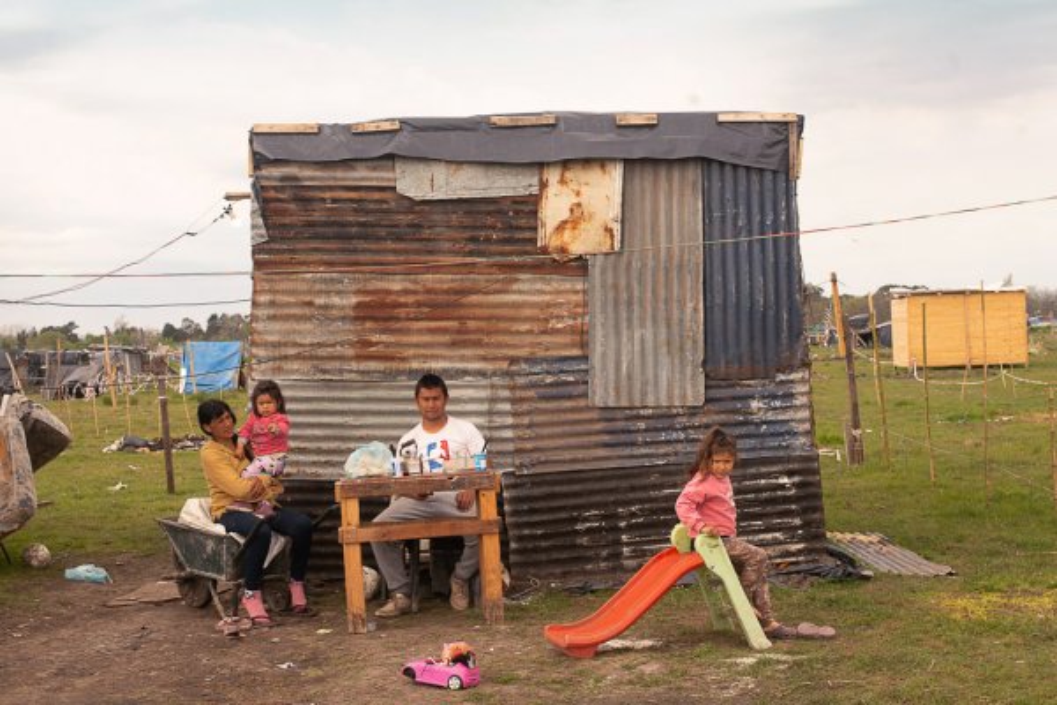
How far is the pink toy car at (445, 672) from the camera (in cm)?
655.1
